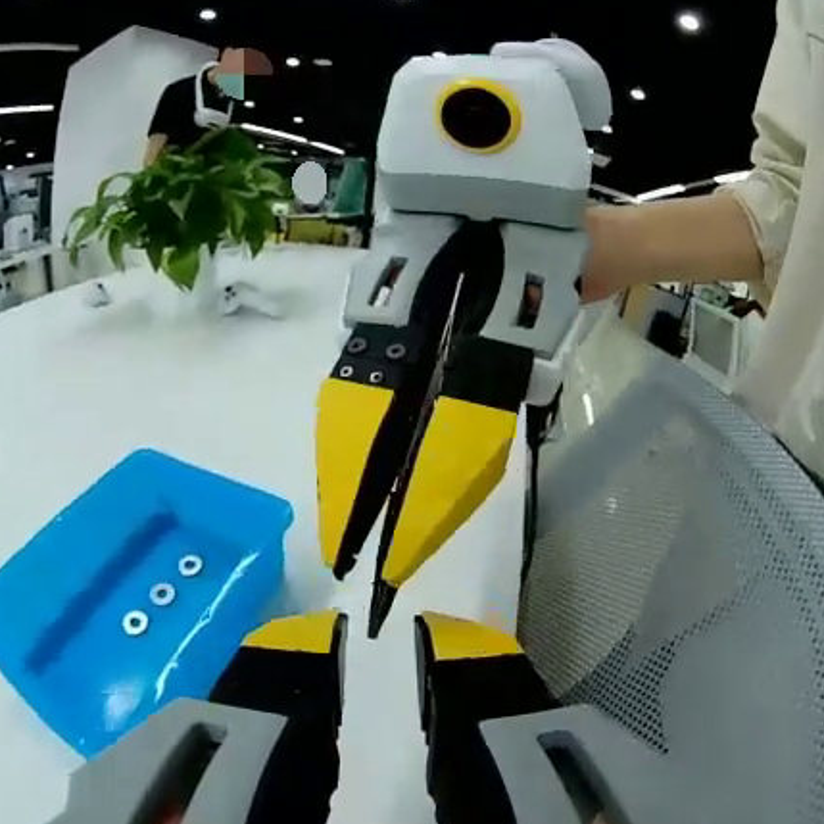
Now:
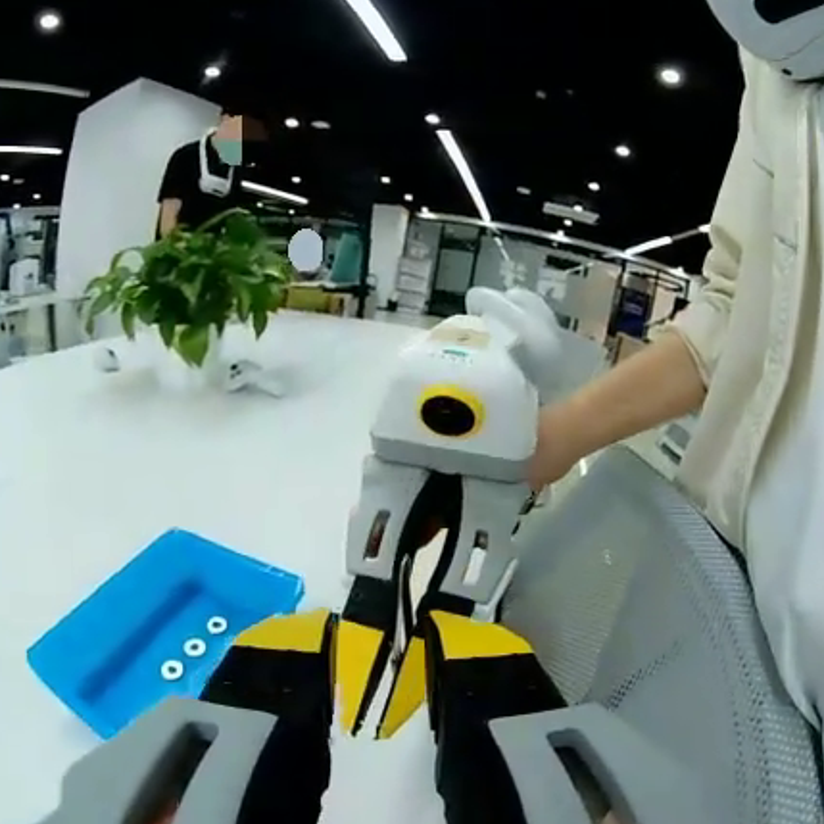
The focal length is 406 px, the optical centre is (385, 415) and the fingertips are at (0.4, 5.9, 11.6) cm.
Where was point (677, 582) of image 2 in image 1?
[743, 515]
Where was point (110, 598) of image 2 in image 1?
[60, 537]
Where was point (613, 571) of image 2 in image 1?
[665, 500]
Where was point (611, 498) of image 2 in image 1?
[659, 414]
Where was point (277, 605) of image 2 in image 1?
[262, 535]
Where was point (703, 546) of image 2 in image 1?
[777, 470]
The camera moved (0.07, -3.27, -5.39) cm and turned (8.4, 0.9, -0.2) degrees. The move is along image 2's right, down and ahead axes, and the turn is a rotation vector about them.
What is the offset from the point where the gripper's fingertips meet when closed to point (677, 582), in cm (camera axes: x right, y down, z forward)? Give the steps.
Match in image 1: (743, 515)
Lens distortion: too large to triangulate
Depth by eye ≈ 19.3 cm
Right of the camera ≈ 18.5 cm
Down from the camera ≈ 10.6 cm
Offset = (right, down, depth) − fingertips = (18.5, 10.6, 19.3) − (0.4, 5.9, 11.6) = (18.1, 4.7, 7.7) cm
Between the fingers? no
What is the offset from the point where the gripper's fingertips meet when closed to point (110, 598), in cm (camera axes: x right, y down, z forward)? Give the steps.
Match in image 1: (60, 537)
Lens distortion: too large to triangulate
Depth by eye ≈ 20.5 cm
Right of the camera ≈ -18.4 cm
Down from the camera ≈ 12.2 cm
Offset = (right, down, depth) − fingertips = (-18.4, 12.2, 20.5) − (0.4, 5.9, 11.6) = (-18.8, 6.3, 8.9) cm
Between the fingers? no
